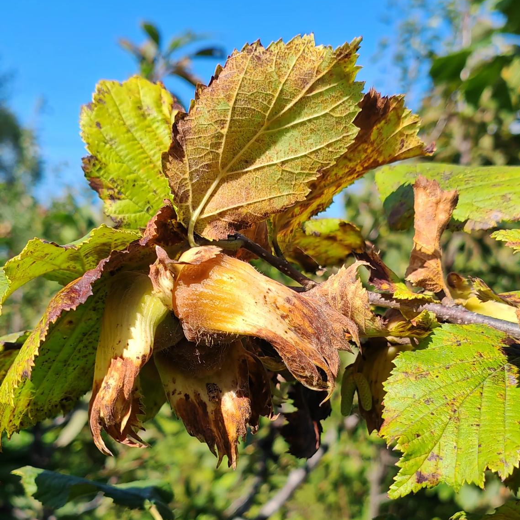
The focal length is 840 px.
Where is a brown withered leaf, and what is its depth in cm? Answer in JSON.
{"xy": [262, 133], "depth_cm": 20.4}
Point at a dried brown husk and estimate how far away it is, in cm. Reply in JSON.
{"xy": [260, 313], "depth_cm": 19.2}
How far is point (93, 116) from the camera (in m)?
0.24
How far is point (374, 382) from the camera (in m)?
0.23
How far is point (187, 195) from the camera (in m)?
0.20
